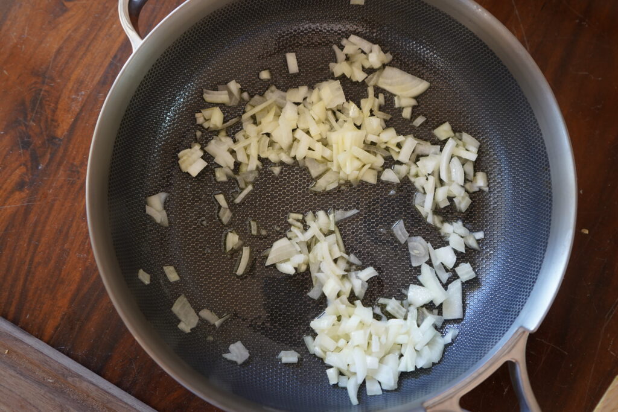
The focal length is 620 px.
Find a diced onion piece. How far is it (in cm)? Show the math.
Position in the image: (401, 82)
Edge pixels: (379, 76), (426, 88)
Apparent size = √((426 - 379)² + (88 - 76)²) = 49 px
Physical size ≈ 3.3 cm
Depth = focal length · physical size / apparent size = 620 · 3.3 / 49 = 41.8 cm
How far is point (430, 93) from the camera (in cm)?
42.6
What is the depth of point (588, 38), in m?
0.417
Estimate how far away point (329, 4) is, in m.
0.420
